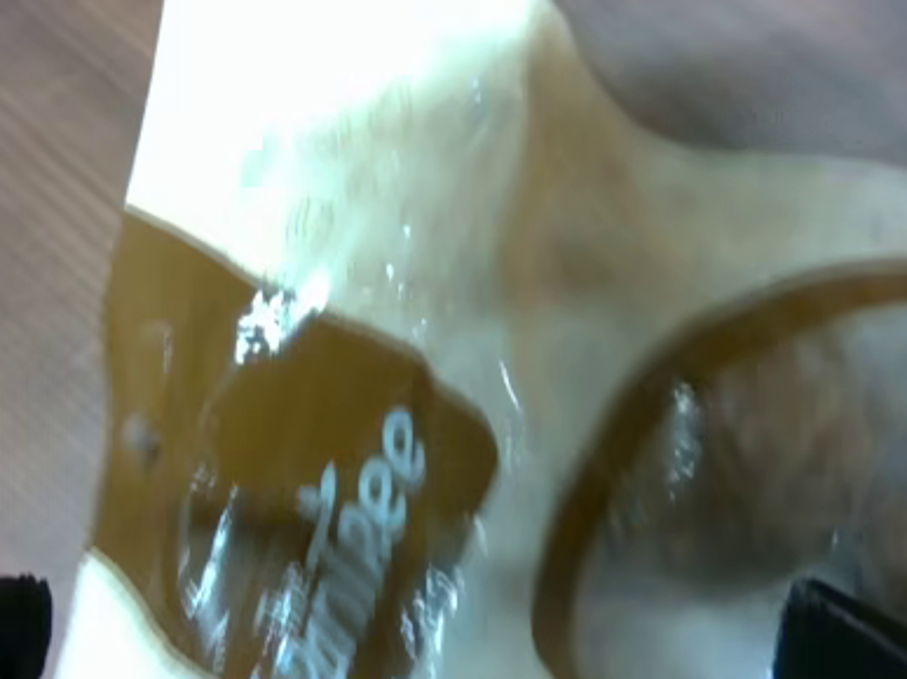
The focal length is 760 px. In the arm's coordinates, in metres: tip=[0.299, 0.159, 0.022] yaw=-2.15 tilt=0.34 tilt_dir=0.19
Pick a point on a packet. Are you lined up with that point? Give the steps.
Packet: pixel (364, 394)
Spot straight below the gripper: (446, 532)
Offset right in the image ≈ -0.013 m
Offset up in the image ≈ 0.021 m
Image right, in the arm's axes = (cos(yaw), sin(yaw)) = (cos(-2.15), sin(-2.15)) = (-0.547, -0.837)
Image up, in the arm's axes = (-sin(yaw), cos(yaw)) = (0.837, -0.547)
Move = offset right × image right + offset up × image up = -0.013 × (-0.547, -0.837) + 0.021 × (0.837, -0.547) = (0.025, -0.001) m
New position = tip + move = (0.299, 0.159) + (0.025, -0.001) = (0.324, 0.158) m
Distance to move = √(0.025² + (-0.001)²) = 0.025 m
Lined up (within 0.02 m)? 0.025 ≥ 0.02, so no
